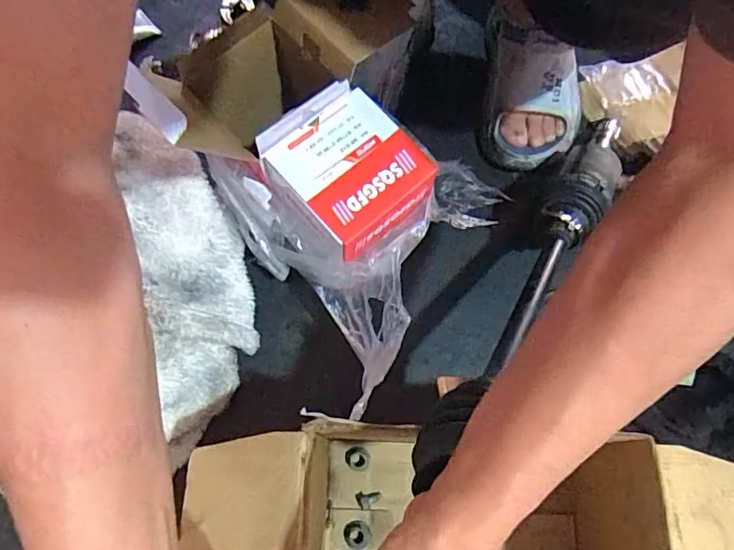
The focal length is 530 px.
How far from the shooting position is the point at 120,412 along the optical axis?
253 millimetres

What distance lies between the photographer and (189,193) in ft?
1.818

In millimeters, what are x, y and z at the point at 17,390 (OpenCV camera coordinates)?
(-147, 49, 224)

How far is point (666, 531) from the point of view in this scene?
0.395 meters

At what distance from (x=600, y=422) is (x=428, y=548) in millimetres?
111

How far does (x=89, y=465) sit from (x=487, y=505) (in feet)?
0.633

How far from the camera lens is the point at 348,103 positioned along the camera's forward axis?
0.484 meters

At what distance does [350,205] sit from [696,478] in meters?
0.350

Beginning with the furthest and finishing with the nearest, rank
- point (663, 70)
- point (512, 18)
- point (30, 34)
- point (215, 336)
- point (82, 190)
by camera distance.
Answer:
point (663, 70) > point (512, 18) > point (215, 336) > point (82, 190) > point (30, 34)

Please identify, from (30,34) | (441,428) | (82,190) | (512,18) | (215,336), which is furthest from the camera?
(512,18)

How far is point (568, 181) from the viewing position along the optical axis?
606 mm

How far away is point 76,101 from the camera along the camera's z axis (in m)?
0.235

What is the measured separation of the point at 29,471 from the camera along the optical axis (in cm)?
23.0

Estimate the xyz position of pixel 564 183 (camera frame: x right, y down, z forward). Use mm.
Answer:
(225, -104, 607)

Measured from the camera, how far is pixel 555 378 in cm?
27.8

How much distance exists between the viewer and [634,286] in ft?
0.868

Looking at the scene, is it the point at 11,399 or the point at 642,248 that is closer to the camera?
the point at 11,399

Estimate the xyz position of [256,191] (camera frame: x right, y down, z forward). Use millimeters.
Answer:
(-109, -83, 528)

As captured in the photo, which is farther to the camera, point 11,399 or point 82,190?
point 82,190

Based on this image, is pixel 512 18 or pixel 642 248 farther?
pixel 512 18

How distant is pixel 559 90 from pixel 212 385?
555 mm

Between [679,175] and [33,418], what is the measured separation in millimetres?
320

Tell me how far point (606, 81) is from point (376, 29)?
16.44 inches
